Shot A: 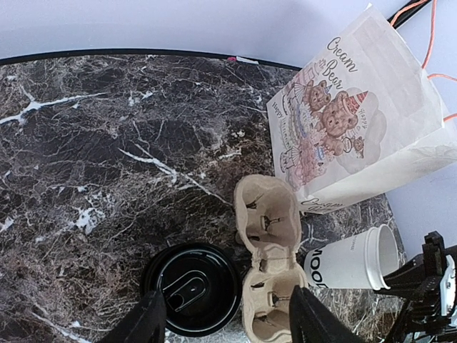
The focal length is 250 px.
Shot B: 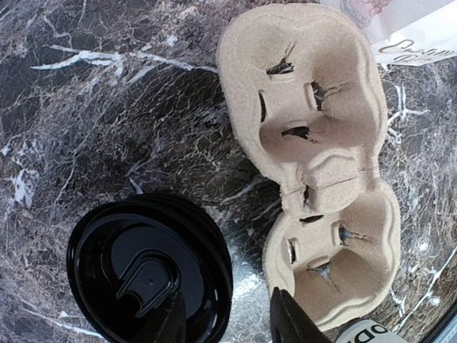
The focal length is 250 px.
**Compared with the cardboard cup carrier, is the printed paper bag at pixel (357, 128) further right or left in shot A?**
right

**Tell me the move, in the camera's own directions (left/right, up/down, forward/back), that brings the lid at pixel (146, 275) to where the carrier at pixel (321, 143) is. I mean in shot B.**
9.9 centimeters right / 7.1 centimeters up / 2.4 centimeters forward

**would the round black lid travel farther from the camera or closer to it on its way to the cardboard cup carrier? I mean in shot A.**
farther

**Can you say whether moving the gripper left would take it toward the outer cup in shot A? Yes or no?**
no

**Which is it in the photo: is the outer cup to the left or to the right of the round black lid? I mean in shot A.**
right

